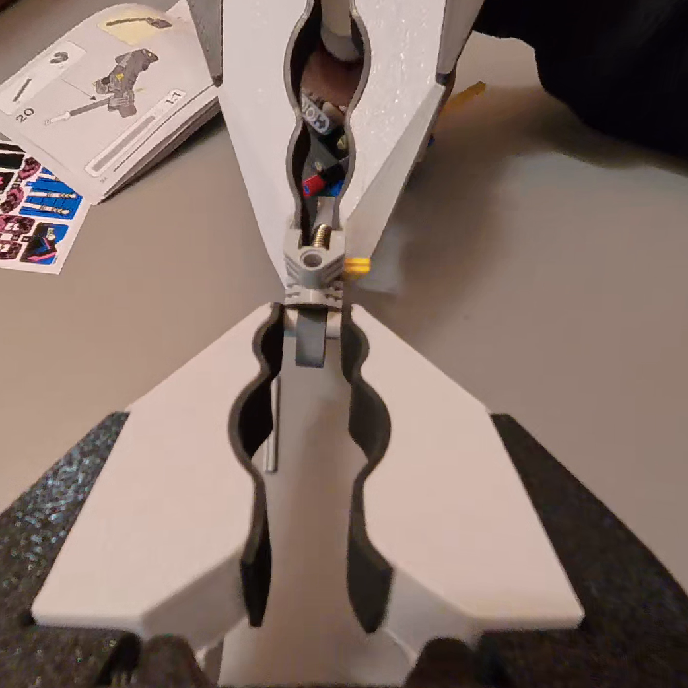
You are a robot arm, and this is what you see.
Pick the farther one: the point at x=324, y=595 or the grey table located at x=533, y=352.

grey table located at x=533, y=352

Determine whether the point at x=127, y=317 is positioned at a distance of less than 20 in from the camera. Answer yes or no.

Yes

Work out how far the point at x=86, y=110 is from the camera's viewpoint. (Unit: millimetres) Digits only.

264

